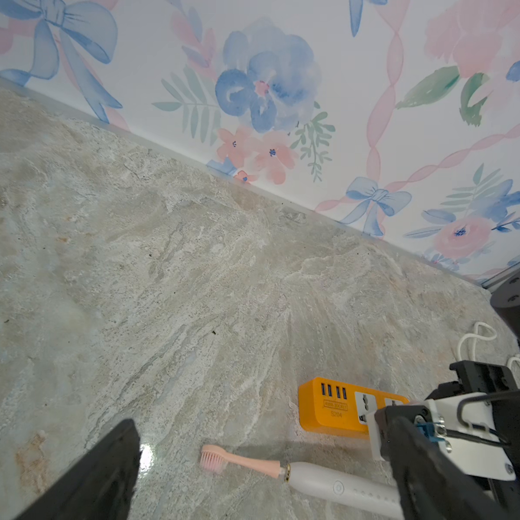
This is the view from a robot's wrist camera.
| the orange power strip at [333, 403] offset left or right of the fingertips | 7.8 cm right |
| forward reach from the gripper tips to the orange power strip at [333, 403] | 16.8 cm |
